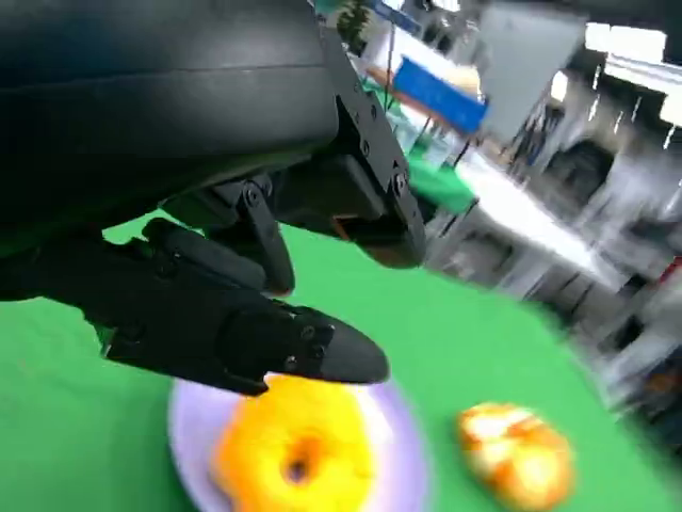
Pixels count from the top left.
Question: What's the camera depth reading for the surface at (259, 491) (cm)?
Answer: The distance from the camera to the surface at (259, 491) is 23.4 centimeters.

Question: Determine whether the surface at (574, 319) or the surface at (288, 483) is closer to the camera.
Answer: Between the surface at (574, 319) and the surface at (288, 483), the one that comes first in depth is the surface at (288, 483).

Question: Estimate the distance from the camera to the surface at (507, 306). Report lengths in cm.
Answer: From where the picture was taken, the surface at (507, 306) is about 75.0 centimeters away.

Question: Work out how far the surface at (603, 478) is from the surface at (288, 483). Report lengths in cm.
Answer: The 3D distance between the surface at (603, 478) and the surface at (288, 483) comes to 40.7 centimeters.

